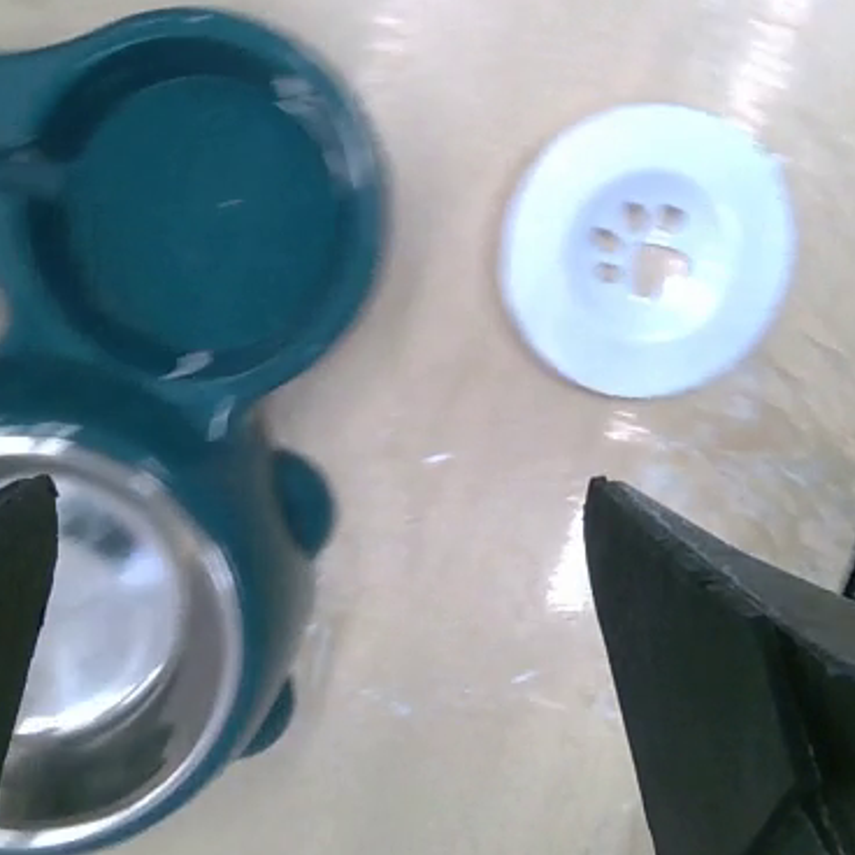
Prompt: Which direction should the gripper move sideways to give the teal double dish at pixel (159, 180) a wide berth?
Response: Right

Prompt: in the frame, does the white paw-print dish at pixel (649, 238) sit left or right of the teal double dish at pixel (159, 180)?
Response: Right

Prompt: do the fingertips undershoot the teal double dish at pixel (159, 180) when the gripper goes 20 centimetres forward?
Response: No

